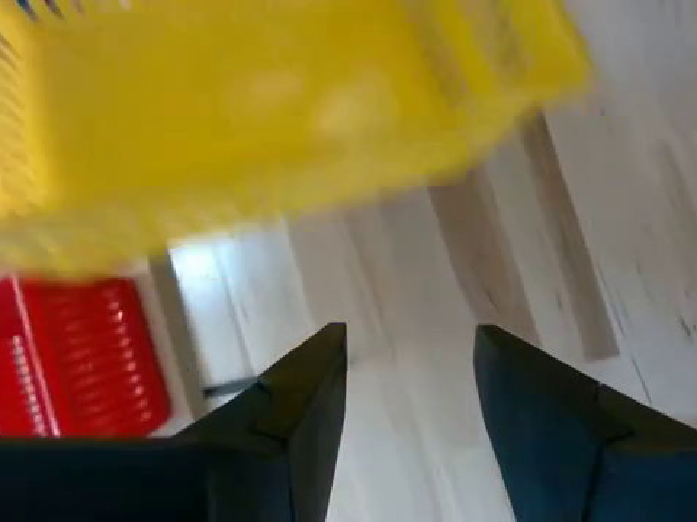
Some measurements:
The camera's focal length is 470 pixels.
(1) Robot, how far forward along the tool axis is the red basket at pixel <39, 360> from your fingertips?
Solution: 9.0 cm
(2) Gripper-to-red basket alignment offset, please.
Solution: left 16.6 cm, down 5.9 cm
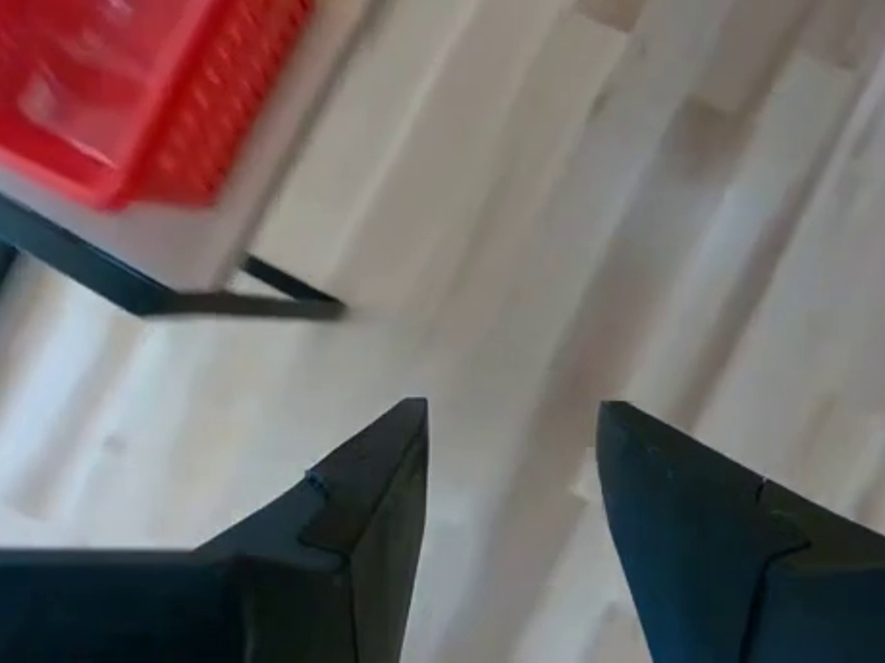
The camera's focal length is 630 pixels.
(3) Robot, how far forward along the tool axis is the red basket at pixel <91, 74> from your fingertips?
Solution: 15.3 cm
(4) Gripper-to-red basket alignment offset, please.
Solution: left 15.2 cm, up 6.4 cm
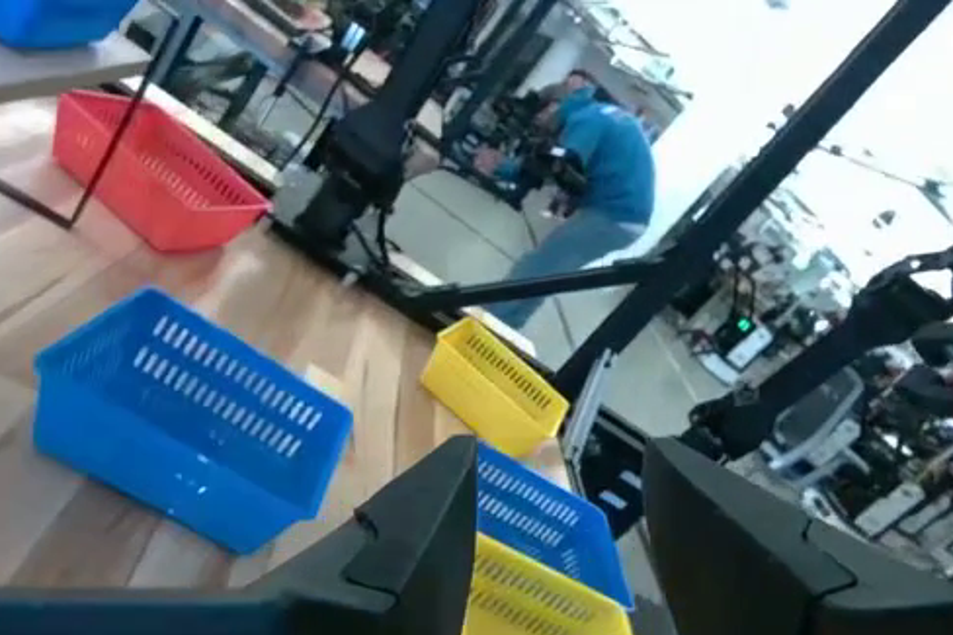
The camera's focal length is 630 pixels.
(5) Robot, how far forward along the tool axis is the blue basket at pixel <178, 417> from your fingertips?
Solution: 27.5 cm
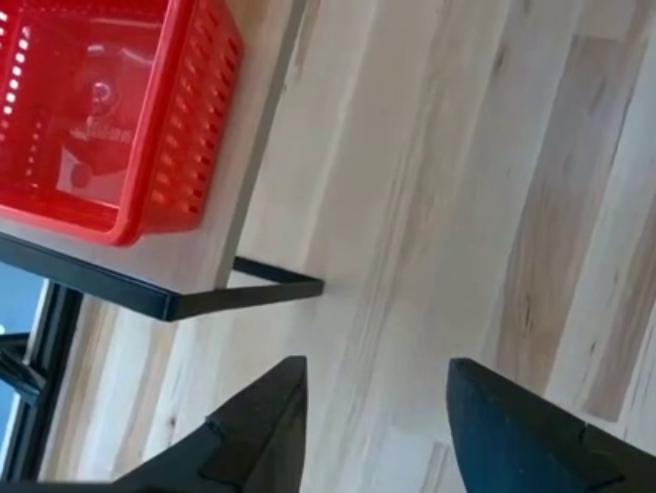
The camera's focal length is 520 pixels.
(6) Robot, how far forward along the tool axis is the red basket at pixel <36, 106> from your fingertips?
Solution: 18.1 cm
